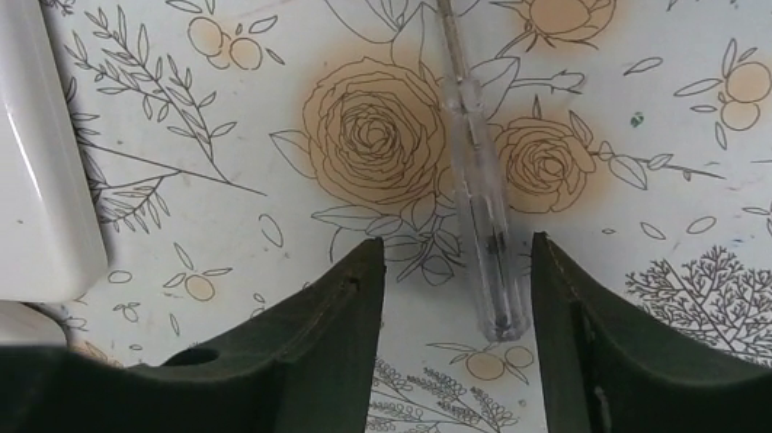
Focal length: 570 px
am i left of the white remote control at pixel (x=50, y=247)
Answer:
No
